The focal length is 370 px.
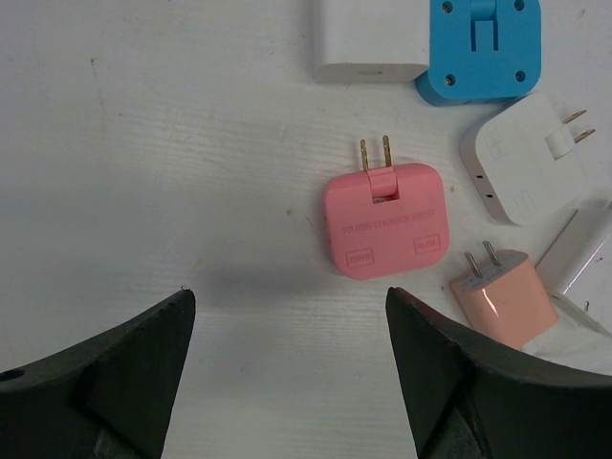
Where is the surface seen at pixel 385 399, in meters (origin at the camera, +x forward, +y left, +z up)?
(0.224, -0.045, -0.101)

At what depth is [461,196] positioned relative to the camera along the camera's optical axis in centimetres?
21.5

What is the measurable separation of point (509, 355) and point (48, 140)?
8.56 inches

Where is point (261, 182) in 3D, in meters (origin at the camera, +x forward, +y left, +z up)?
(0.200, 0.027, 0.027)

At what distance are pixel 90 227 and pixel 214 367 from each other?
0.331ft

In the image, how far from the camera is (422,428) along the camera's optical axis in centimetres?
10.6

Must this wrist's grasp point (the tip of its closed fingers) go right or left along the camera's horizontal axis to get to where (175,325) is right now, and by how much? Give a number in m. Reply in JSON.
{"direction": "left", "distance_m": 0.038}

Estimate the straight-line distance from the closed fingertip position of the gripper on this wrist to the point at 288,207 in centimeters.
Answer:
6.7

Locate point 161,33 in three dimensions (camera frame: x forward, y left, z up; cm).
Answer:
(18.6, 7.6, 10.0)

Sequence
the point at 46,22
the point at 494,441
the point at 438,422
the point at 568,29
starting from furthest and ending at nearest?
the point at 568,29 > the point at 46,22 > the point at 438,422 > the point at 494,441

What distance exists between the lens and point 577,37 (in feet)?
0.70

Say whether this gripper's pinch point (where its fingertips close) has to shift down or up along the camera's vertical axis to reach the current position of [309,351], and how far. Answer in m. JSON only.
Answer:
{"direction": "down", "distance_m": 0.044}

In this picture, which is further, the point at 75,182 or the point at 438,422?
the point at 75,182

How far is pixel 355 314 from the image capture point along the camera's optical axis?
0.708 feet

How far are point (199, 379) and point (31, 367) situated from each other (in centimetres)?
14.1

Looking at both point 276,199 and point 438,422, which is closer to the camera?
point 438,422

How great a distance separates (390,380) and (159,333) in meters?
0.16

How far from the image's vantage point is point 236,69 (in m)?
0.19

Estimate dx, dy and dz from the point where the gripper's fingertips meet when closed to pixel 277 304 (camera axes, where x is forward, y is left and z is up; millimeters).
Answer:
(61, 11, -16)

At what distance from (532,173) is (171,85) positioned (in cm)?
19.7

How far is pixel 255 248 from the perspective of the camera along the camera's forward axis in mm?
204

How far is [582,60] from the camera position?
214 mm

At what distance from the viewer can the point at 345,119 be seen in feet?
0.66

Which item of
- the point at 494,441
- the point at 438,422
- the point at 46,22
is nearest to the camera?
the point at 494,441

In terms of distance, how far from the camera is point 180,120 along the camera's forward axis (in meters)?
0.19

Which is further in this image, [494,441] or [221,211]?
[221,211]

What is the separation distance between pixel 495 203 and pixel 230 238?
0.15 metres
